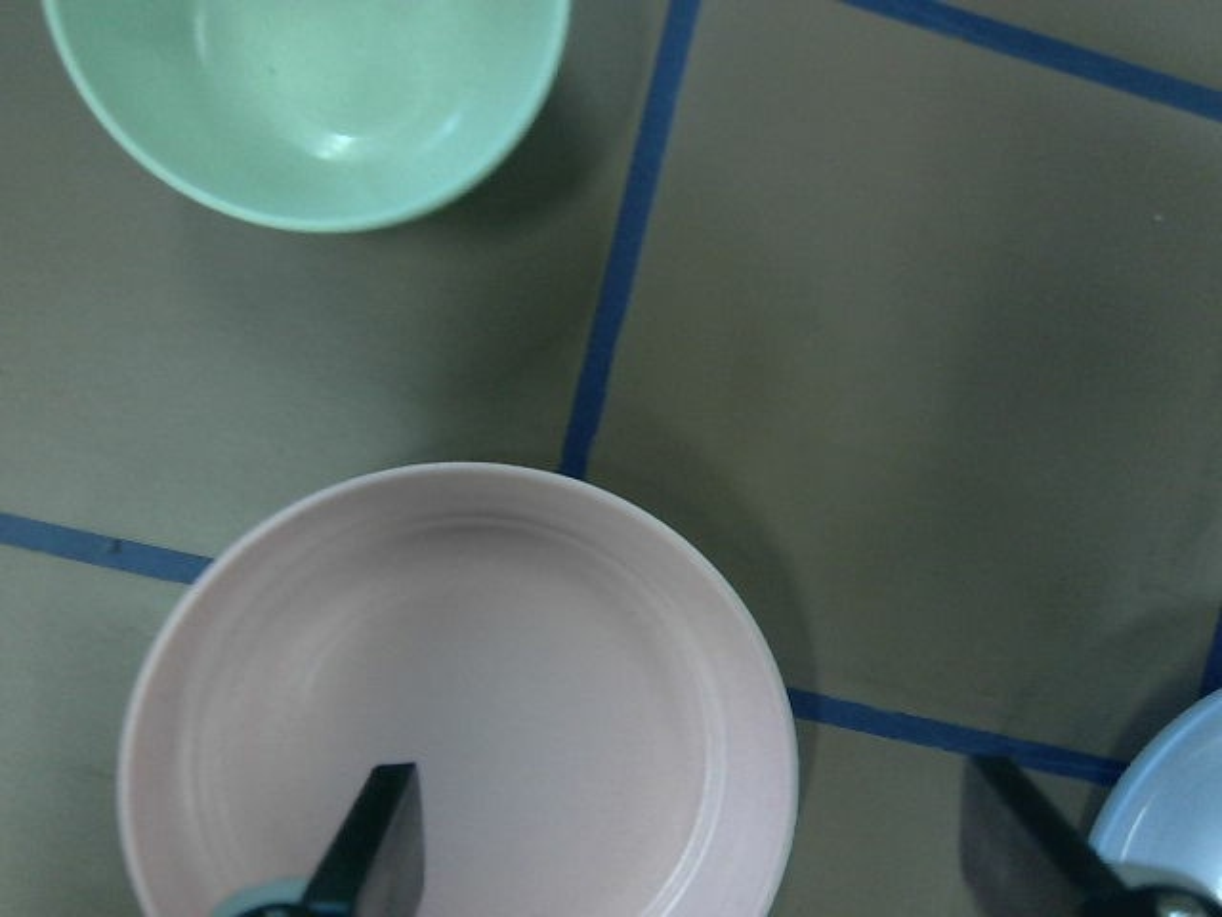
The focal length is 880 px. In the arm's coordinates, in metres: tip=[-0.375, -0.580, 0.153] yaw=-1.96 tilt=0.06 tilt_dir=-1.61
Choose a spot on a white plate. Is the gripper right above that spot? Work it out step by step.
White plate: pixel (493, 625)
Where the gripper would land: (627, 589)
Gap right in the picture ≈ -0.047 m
Gap up in the picture ≈ -0.012 m
Picture right, in the arm's axes = (cos(yaw), sin(yaw)) = (cos(-1.96), sin(-1.96)) = (-0.379, -0.925)
Picture up, in the arm's axes = (-sin(yaw), cos(yaw)) = (0.925, -0.379)
Move = gap right × picture right + gap up × picture up = -0.047 × (-0.379, -0.925) + (-0.012) × (0.925, -0.379) = (0.007, 0.048) m
New position = tip + move = (-0.375, -0.580) + (0.007, 0.048) = (-0.368, -0.532) m
Distance to move = √(0.007² + 0.048²) = 0.049 m
Lined up (within 0.02 m)? 0.049 ≥ 0.02, so no
